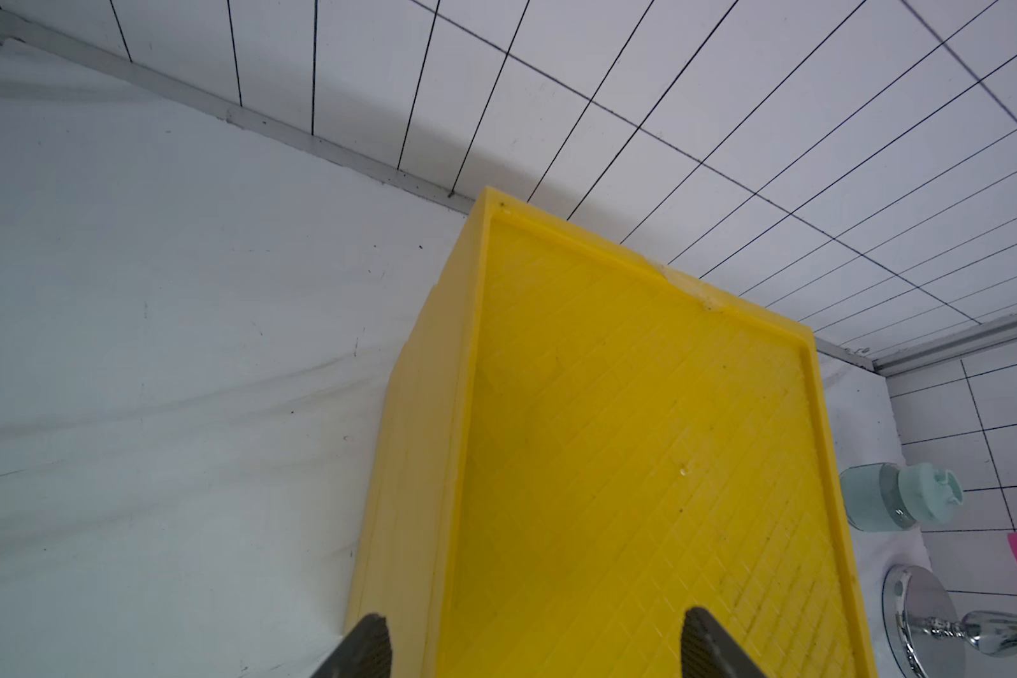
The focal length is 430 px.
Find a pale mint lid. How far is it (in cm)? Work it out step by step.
Position in the image: (931, 492)
Endpoints: (904, 501), (959, 485)
Apparent span = sqrt((959 - 904)^2 + (501 - 485)^2) = 57 px
Real span: about 7.2 cm
Distance from the camera = focal length * real span / apparent span = 430 * 7.2 / 57 = 54.3 cm
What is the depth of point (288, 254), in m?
0.34
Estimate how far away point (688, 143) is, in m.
0.41
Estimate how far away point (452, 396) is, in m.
0.14
